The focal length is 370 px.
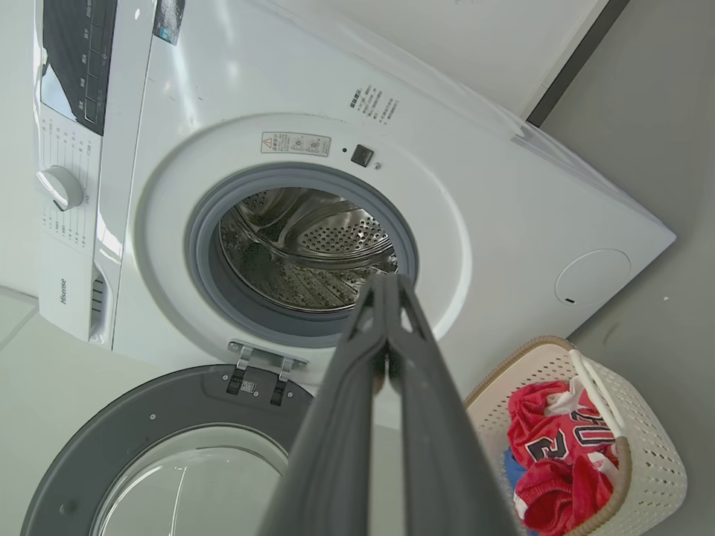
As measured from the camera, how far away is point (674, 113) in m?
0.593

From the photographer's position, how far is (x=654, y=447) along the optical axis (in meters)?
0.381

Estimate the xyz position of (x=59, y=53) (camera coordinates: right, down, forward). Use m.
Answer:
(-0.308, -0.222, 0.382)

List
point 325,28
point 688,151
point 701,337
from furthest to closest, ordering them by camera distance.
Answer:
point 688,151, point 701,337, point 325,28

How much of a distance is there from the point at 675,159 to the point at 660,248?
18.8 centimetres

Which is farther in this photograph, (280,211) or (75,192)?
(280,211)

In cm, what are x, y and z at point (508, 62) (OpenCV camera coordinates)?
(37.4, -51.4, 87.9)

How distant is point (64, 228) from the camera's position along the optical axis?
51.1cm

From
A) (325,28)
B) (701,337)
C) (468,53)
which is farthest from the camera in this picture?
(468,53)

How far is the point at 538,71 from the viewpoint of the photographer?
888 mm

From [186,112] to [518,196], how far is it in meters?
0.399

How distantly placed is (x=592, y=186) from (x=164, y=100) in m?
0.511

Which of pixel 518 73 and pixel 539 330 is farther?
pixel 518 73

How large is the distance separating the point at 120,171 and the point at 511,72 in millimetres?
888

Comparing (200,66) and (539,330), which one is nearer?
(200,66)

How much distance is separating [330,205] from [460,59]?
483 millimetres

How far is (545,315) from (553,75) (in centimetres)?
67.1

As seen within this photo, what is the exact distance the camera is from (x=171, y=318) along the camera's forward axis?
2.012 ft

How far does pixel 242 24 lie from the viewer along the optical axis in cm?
35.3

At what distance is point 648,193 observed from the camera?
0.593 metres

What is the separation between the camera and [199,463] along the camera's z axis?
0.550m

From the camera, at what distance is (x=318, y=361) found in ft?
2.252

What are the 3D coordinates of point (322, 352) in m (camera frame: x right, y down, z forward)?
(-0.064, 0.152, 0.672)
